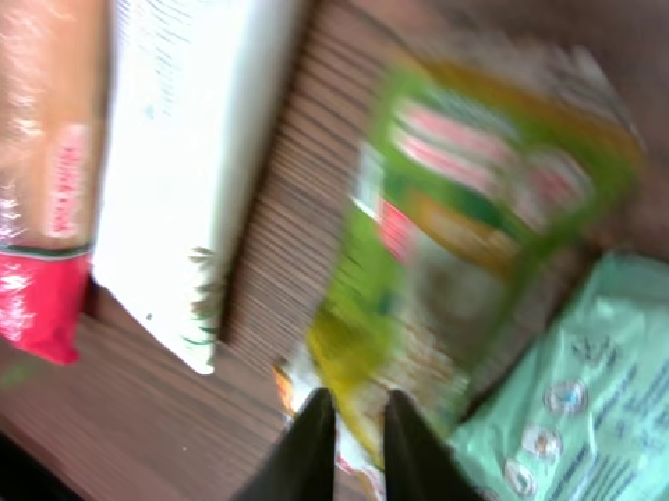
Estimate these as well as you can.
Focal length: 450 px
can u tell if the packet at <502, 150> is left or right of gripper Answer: Right
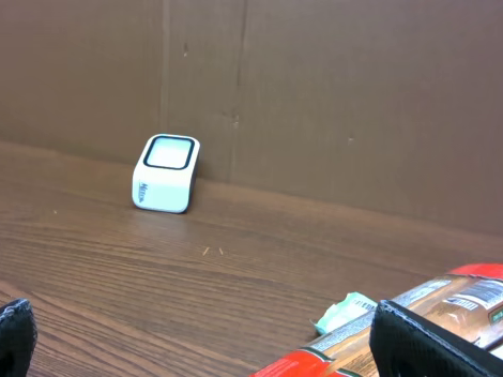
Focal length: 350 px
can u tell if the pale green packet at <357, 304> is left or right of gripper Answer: Right
